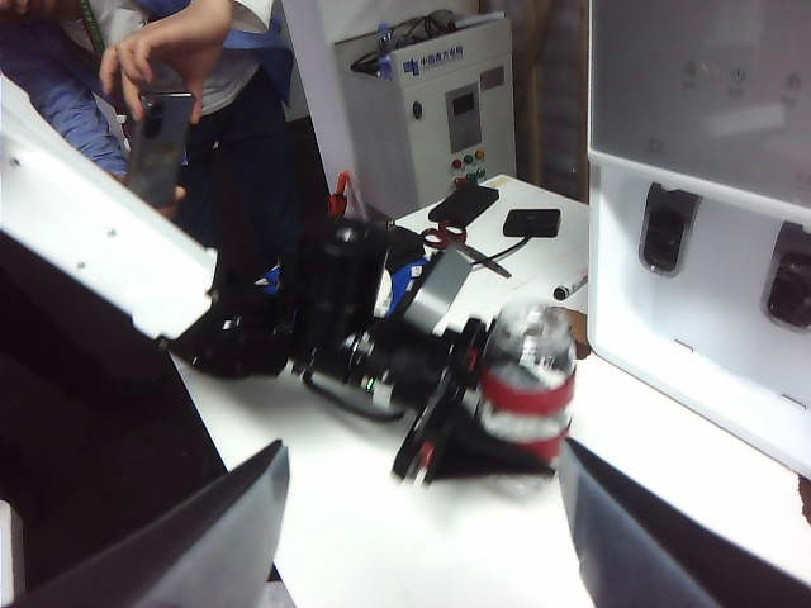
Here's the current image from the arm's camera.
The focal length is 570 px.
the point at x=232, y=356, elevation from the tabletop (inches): 6.7
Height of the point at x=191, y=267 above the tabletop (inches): 9.0
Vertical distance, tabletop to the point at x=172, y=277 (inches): 8.9
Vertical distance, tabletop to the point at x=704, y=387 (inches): 0.7
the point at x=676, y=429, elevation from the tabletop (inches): 0.0
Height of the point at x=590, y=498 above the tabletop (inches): 12.8
